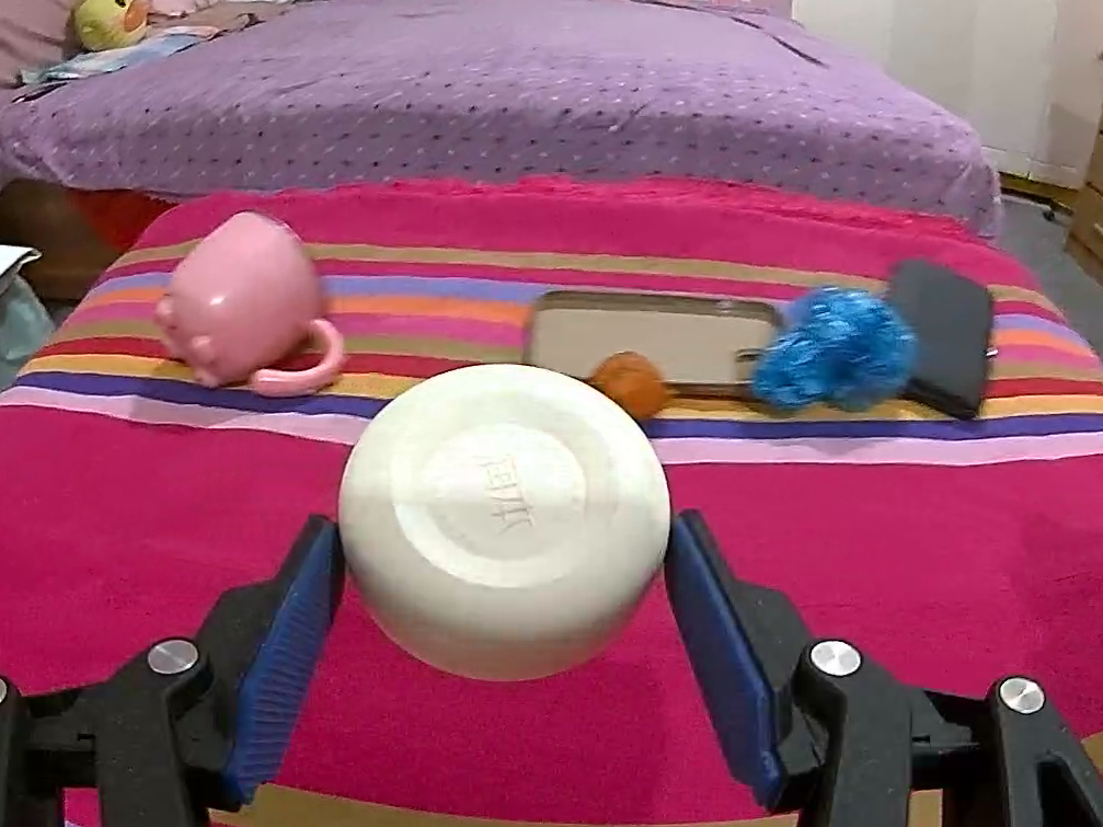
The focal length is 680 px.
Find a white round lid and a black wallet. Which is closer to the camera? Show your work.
White round lid: pixel (503, 515), depth ≈ 10.9 cm
Black wallet: pixel (948, 312), depth ≈ 36.9 cm
Compare the depths: 10.9 < 36.9
Answer: white round lid
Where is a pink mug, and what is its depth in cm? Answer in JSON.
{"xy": [241, 302], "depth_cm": 31.3}
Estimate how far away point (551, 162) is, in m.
1.018
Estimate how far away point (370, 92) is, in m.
1.025
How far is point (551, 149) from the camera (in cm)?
100.7
